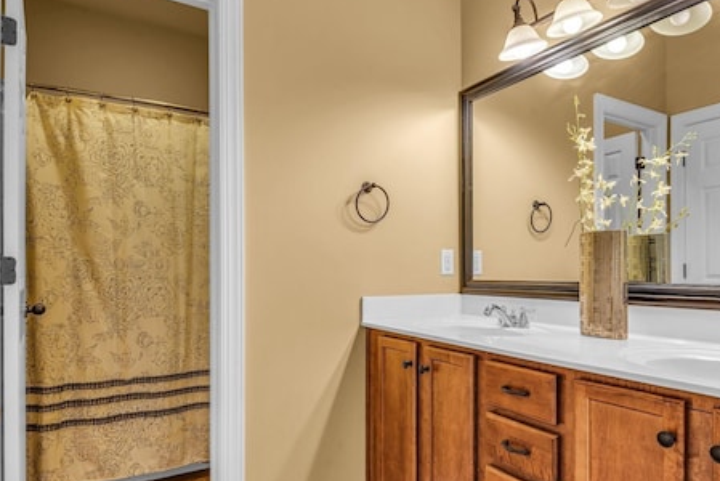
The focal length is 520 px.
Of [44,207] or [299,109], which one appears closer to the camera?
[299,109]

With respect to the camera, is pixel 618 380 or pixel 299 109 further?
pixel 299 109

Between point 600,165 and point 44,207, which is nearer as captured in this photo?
point 600,165

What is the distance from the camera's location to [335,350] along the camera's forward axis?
207cm

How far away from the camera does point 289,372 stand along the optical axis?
77.9 inches

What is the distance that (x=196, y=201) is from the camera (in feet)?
9.23

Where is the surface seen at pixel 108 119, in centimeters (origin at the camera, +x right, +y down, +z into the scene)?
(-120, -57, 262)

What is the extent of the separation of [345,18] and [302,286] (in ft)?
3.60

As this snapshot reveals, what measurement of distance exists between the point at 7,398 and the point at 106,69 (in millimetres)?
1803

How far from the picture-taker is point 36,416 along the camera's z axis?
7.89 ft

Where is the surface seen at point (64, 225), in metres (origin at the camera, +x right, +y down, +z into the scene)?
(-1.35, -0.06, 2.50)

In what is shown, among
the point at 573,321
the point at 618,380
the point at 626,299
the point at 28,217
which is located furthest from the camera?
the point at 28,217

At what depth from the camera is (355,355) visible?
2116mm

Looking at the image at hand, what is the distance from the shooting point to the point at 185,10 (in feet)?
8.96

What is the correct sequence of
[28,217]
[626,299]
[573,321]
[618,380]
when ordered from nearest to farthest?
[618,380]
[626,299]
[573,321]
[28,217]

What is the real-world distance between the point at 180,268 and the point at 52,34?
4.15 feet

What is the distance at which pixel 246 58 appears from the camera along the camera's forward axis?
76.7 inches

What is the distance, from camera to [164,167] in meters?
2.74

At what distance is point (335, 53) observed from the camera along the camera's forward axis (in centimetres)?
213

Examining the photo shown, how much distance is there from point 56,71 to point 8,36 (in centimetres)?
111

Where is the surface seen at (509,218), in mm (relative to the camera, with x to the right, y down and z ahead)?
(639, -91, 2177)

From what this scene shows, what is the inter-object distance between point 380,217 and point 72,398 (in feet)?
5.48

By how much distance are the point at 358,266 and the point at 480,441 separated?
884 millimetres
